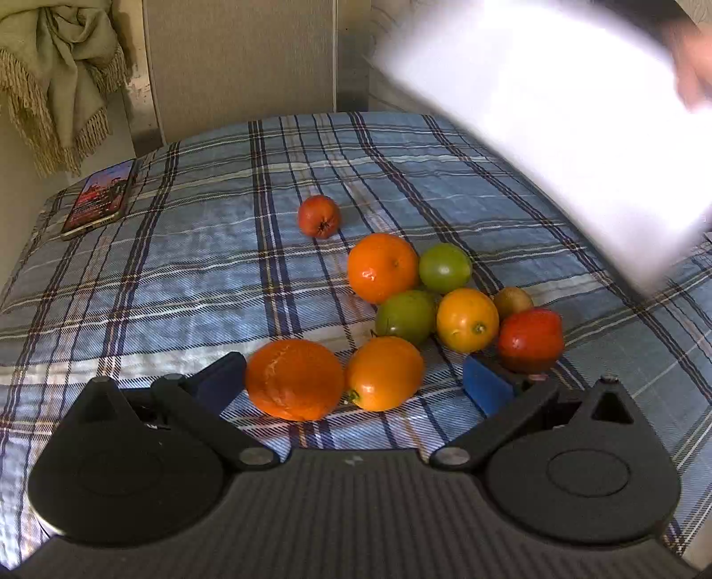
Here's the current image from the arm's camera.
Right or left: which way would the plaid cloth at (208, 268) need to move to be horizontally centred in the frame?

Right

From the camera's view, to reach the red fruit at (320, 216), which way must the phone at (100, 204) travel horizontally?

Right

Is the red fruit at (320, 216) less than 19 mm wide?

No

